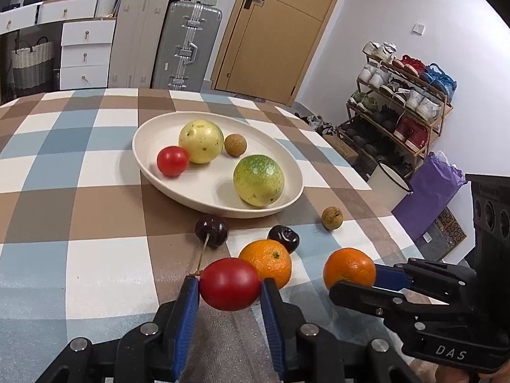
Can you estimate how wide the red tomato at (x=230, y=286) actually is?
3.2 cm
Between the red tomato at (x=230, y=286) and the slightly orange at (x=267, y=256), what's closest to the camera?
the red tomato
